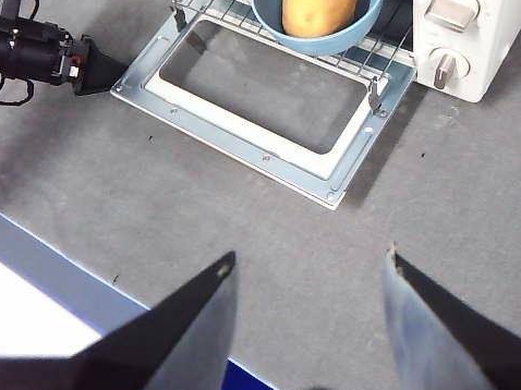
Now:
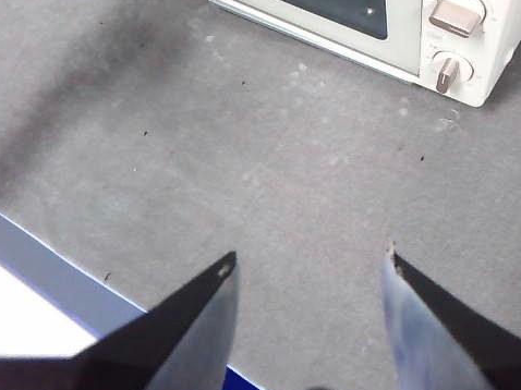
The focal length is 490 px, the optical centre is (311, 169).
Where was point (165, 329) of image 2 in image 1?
on the gripper
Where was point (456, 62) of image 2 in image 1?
[452, 58]
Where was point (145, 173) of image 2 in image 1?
[151, 176]
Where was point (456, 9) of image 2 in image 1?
[450, 5]
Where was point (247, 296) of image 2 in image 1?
[254, 294]
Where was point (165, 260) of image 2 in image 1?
[172, 261]
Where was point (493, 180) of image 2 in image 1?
[493, 174]
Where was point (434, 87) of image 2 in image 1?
[432, 84]
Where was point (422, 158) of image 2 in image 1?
[422, 154]
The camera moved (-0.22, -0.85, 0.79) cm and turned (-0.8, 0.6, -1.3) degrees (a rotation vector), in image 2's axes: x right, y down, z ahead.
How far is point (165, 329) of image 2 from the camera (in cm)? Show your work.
Same point in image 1: it moves with the camera, so can't triangulate
Depth by eye ≈ 8.8 cm
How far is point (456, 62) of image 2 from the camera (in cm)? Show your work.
Same point in image 1: (452, 58)
Lens distortion: small
Without the rotation = (452, 58) rotated by (0.8, -0.6, 1.3) degrees = (449, 54)
Parallax in y = 54 − 62 = -8 px, too small to triangulate
Depth by eye ≈ 41.2 cm
